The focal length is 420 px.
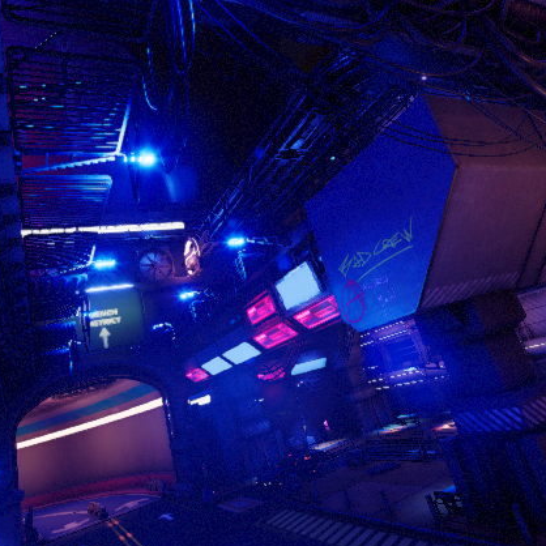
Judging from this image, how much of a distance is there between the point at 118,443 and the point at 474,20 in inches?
2185

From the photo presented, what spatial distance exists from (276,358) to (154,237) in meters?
17.9

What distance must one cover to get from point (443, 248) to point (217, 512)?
2366cm

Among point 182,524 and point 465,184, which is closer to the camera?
point 465,184

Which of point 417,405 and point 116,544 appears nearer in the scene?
point 116,544

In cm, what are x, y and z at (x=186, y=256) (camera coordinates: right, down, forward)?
(-933, -191, 4405)

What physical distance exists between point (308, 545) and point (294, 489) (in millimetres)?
8385

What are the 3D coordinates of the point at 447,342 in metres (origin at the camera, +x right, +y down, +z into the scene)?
(6.86, 2.67, 17.17)

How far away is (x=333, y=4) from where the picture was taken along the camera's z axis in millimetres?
7745

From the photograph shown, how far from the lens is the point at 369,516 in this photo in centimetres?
1962

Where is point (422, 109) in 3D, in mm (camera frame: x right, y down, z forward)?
(4706, -5239, 13070)

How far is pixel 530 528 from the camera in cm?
1451

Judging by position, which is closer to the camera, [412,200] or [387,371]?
[412,200]

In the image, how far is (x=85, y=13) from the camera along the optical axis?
50.7 m

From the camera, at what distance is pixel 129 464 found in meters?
50.7

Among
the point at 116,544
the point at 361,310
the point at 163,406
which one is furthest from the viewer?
the point at 163,406

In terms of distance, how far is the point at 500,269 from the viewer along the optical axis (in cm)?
1623

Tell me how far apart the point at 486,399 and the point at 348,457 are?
54.2ft

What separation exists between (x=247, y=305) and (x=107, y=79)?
701 inches

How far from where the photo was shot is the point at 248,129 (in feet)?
201

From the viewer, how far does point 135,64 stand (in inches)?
293

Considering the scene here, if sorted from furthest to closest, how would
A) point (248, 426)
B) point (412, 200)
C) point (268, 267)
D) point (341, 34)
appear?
1. point (248, 426)
2. point (268, 267)
3. point (412, 200)
4. point (341, 34)

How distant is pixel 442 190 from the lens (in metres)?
12.9
